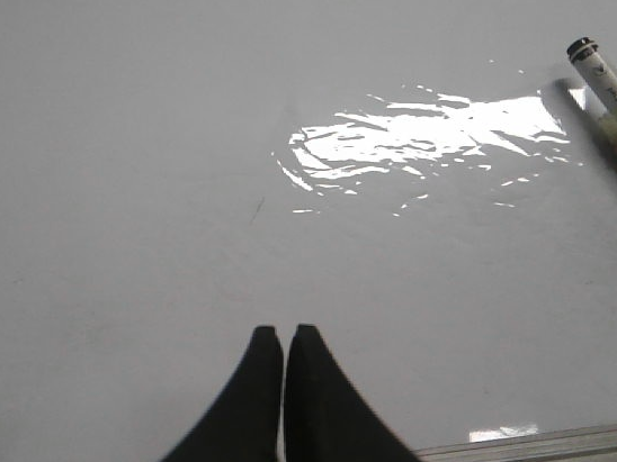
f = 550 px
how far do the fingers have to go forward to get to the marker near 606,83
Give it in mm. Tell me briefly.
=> It's 197 mm.
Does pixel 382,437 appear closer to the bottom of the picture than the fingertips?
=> Yes.
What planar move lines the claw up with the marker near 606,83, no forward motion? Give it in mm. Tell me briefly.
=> 171 mm to the right and 30 mm up, roughly.
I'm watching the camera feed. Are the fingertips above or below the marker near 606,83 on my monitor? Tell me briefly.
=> The fingertips appear below the marker near 606,83 in the picture.
